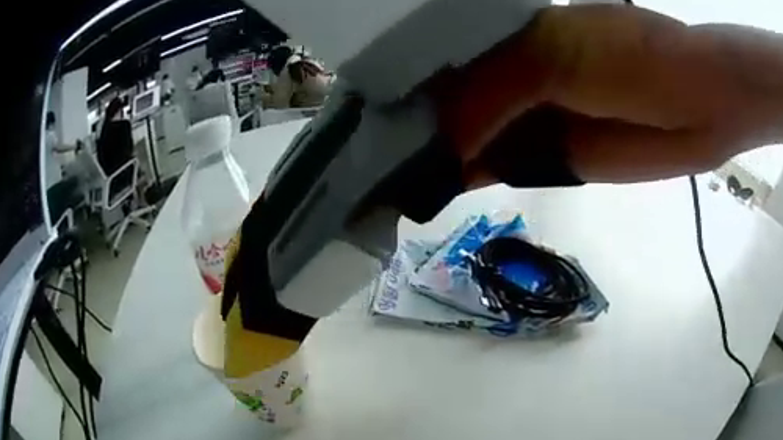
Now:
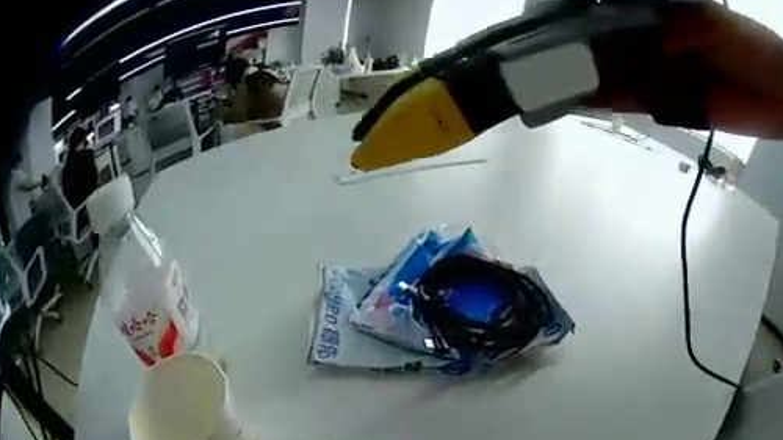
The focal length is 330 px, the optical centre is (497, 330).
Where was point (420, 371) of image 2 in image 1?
[470, 329]
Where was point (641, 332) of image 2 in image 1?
[665, 323]
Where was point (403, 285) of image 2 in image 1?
[462, 253]
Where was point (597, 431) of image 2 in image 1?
[622, 399]
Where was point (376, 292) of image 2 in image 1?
[433, 259]
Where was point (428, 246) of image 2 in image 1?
[480, 228]
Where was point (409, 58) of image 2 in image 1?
hidden
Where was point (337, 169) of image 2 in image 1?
hidden
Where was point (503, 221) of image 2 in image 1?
[546, 215]
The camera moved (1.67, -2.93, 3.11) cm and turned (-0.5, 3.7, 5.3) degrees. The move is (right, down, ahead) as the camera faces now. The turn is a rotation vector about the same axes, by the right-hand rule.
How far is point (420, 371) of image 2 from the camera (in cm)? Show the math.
Same point in image 1: (470, 329)
Lens distortion: small
With the camera's turn undone = (470, 329) rotated by (0.5, -3.7, -5.3) degrees = (448, 330)
Shift in y = 330 - 371 = -41 px
Pixels from centre = 330 - 330 = 0 px
Depth = (focal length · move down - pixels from centre · move ahead) / shift = (330 · (-2.93) - 0 · 3.11) / (-41) = (-966.9 - 0) / (-41) = -966.9 / (-41) = 23.6 cm
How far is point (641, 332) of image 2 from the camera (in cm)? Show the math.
Same point in image 1: (665, 323)
Lens distortion: too large to triangulate
Estimated depth ≈ 31.6 cm
